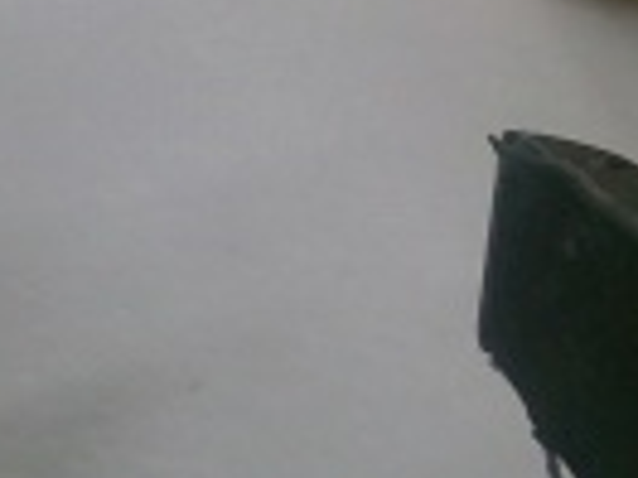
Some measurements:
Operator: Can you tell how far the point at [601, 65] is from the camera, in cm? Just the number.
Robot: 20.9
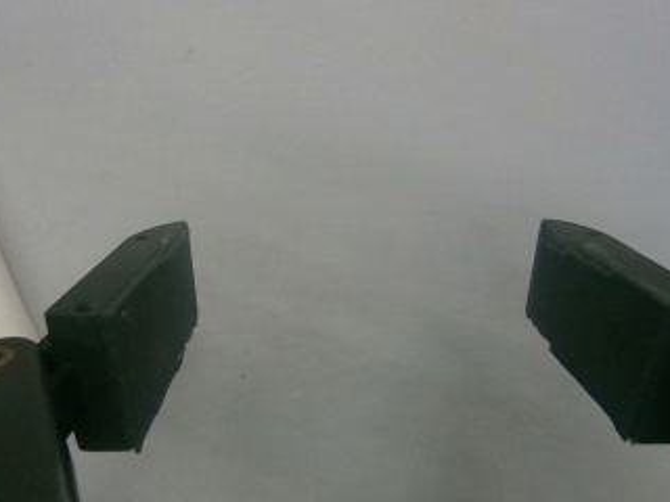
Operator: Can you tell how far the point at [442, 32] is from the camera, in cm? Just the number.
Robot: 18.4
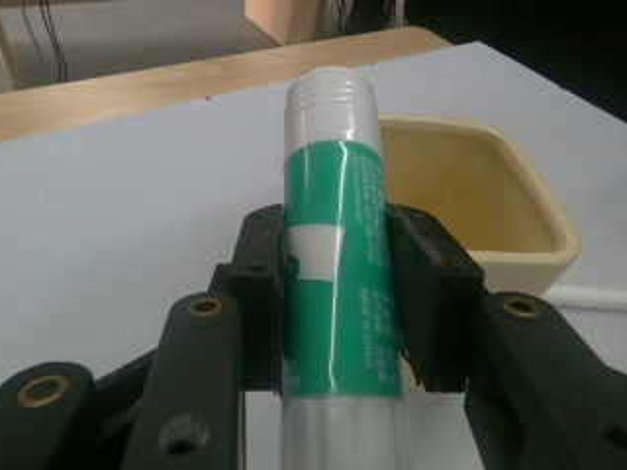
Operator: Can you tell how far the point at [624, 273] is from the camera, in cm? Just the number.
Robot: 31.3
